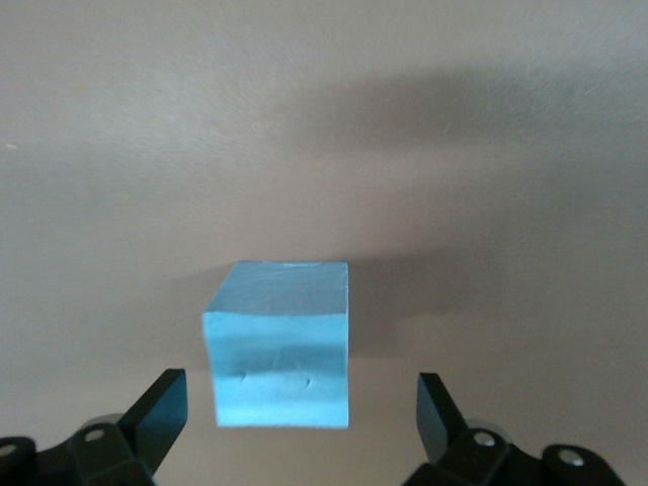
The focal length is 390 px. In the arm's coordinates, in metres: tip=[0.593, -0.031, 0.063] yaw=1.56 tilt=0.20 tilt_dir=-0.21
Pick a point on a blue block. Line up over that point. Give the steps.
Blue block: pixel (278, 339)
Going straight down, the gripper lands at: (302, 394)
Gap right in the image ≈ -0.009 m
Gap up in the image ≈ 0.027 m
Image right, in the arm's axes = (cos(yaw), sin(yaw)) = (cos(1.56), sin(1.56)) = (0.011, 1.000)
Image up, in the arm's axes = (-sin(yaw), cos(yaw)) = (-1.000, 0.011)
Move = gap right * image right + gap up * image up = -0.009 * (0.011, 1.000) + 0.027 * (-1.000, 0.011) = (-0.027, -0.009) m
Target = tip + move = (0.593, -0.031) + (-0.027, -0.009) = (0.566, -0.040) m
Distance to move = sqrt((-0.027)^2 + (-0.009)^2) = 0.028 m
Lined up already (within 0.02 m)? 0.028 >= 0.02, so no
